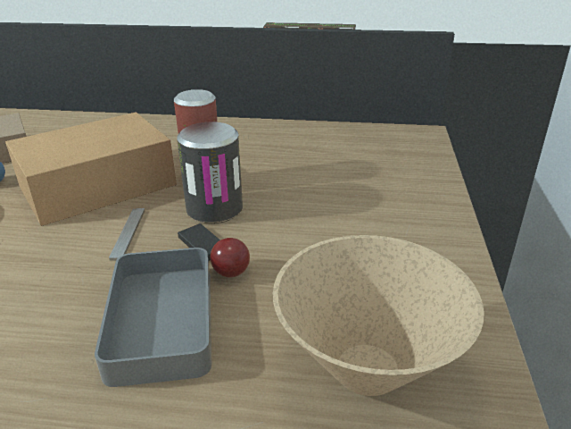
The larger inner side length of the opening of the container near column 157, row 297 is 15 cm.
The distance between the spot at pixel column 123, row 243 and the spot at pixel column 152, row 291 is 10 cm.
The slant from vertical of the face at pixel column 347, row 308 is 32°.
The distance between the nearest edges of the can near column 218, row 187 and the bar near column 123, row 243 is 5 cm.
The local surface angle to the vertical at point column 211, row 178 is 0°.
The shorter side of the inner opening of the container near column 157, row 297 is 9 cm.
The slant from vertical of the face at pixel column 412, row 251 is 31°.
